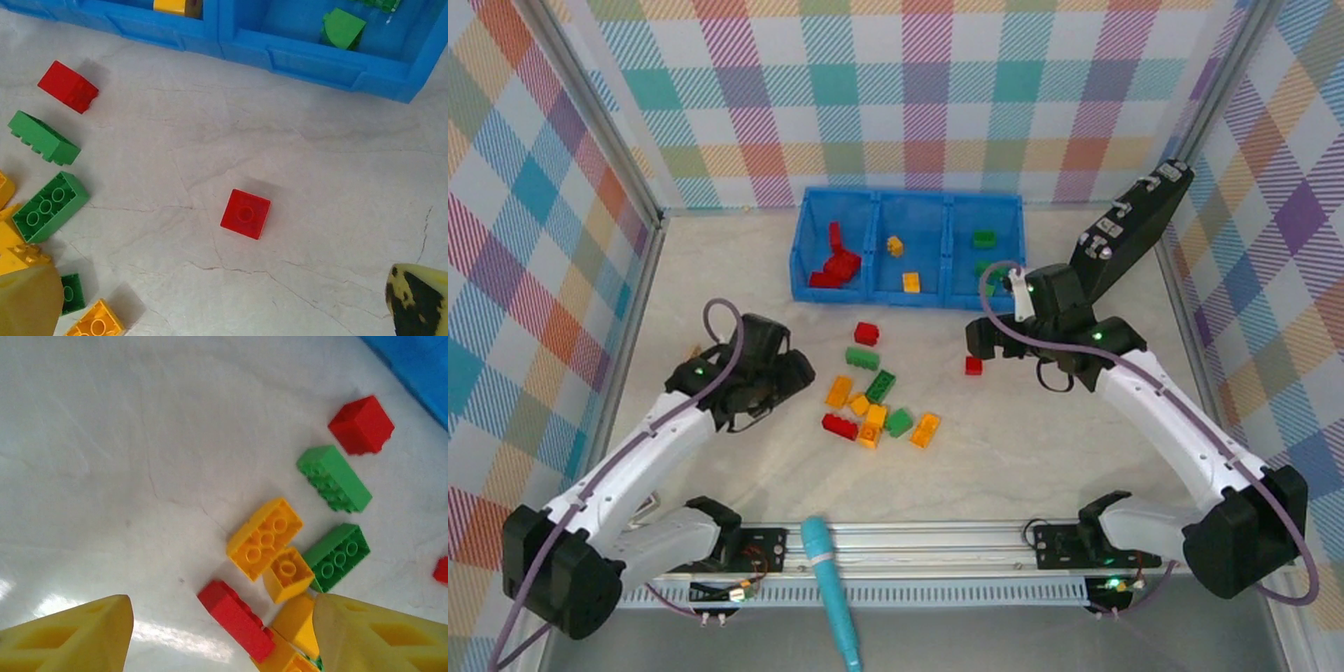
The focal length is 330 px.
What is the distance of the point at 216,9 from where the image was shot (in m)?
0.241

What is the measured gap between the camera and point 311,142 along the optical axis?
28.2 centimetres

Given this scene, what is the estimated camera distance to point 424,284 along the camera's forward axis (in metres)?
0.078

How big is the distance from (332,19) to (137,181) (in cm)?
22.0

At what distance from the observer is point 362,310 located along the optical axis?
24.9 cm

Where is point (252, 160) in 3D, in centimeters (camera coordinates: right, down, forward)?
(2.6, -0.8, 28.9)

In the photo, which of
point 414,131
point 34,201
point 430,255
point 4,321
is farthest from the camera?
point 34,201

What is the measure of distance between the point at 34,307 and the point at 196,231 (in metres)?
0.207

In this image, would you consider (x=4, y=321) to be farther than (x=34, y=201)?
No

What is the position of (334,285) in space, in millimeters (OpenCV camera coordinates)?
(85, 91, 256)

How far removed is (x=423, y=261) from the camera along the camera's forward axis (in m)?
0.247

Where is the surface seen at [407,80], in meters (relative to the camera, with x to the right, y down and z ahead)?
(0.125, -0.060, 0.222)

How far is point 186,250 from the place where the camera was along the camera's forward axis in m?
0.284

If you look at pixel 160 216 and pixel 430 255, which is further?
pixel 160 216

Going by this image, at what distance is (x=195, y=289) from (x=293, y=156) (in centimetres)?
13.8

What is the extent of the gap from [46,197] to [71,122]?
0.264 ft

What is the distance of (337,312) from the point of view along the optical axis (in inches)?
9.91

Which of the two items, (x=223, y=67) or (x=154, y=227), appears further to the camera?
(x=223, y=67)

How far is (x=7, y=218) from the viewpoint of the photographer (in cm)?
29.8

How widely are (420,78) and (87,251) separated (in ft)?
0.996

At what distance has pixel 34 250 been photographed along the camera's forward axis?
301 mm

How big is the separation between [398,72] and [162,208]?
21.6 centimetres

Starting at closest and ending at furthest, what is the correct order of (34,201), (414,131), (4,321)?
(4,321) < (414,131) < (34,201)
